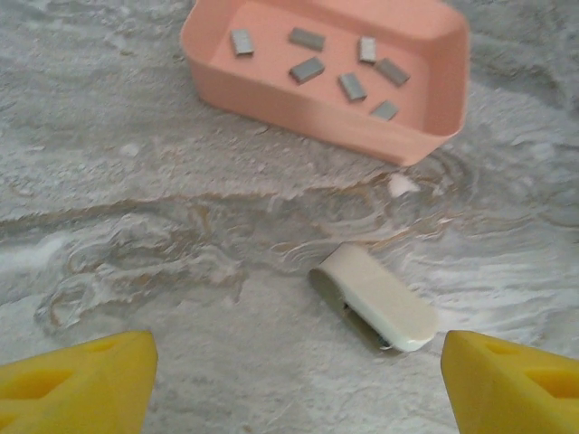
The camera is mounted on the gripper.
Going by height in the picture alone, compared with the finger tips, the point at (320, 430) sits lower.
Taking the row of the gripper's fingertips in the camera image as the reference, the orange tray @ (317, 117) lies above it.
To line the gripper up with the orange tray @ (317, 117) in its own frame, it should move 1 cm to the right and 3 cm up.
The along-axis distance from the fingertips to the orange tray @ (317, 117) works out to 16 cm.
